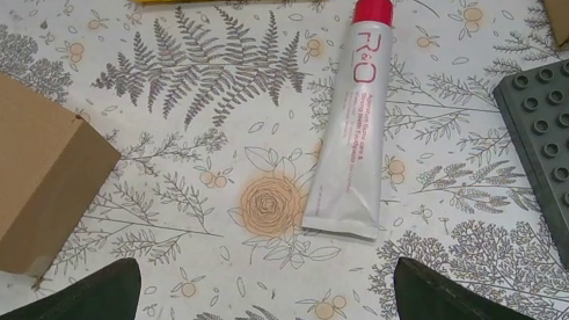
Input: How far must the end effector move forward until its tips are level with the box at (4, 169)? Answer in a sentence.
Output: The approach depth from the fingertips to the box at (4, 169) is about 10.6 centimeters.
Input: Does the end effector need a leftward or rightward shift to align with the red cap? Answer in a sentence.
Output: To line up with the red cap, the gripper must shift right.
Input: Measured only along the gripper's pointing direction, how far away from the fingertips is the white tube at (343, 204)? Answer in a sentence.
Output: The forward distance from the fingertips along the approach axis to the white tube is 11.0 centimeters.
